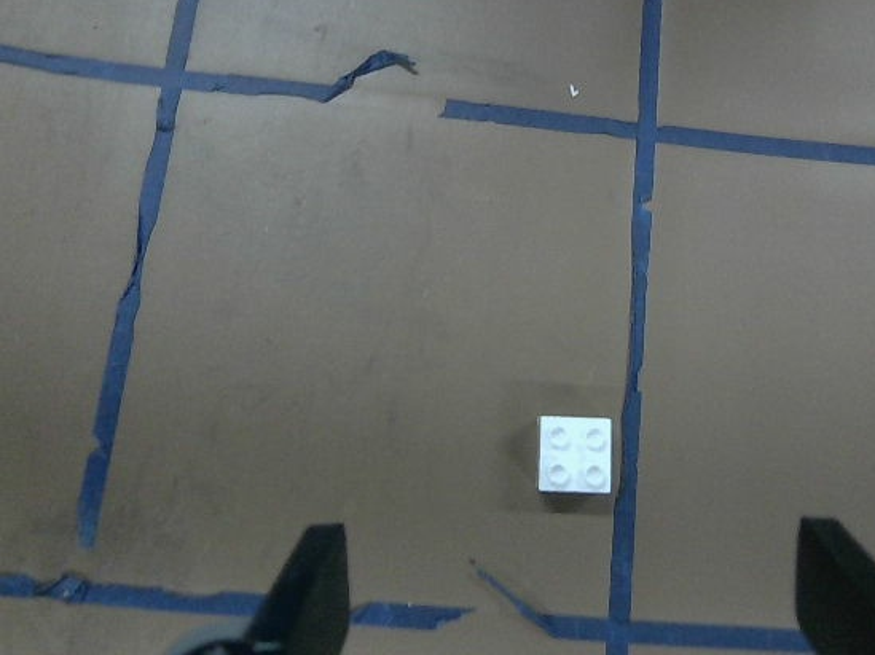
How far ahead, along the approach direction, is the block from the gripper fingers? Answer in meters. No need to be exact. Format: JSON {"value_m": 0.16}
